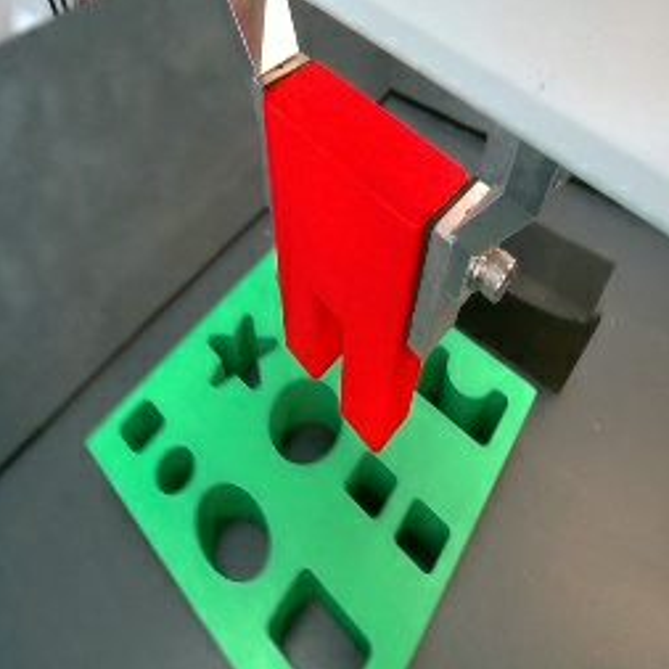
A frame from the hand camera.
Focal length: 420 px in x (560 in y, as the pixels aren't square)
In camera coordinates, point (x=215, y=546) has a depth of 11.6 inches.
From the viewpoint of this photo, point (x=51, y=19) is 14.0 inches away.
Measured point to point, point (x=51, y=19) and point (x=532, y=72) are 17.4 inches apart.
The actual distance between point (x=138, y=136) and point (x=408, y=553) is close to 14.5 inches.
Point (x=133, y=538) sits 11.9 inches from the camera.
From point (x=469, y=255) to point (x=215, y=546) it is 10.3 inches.
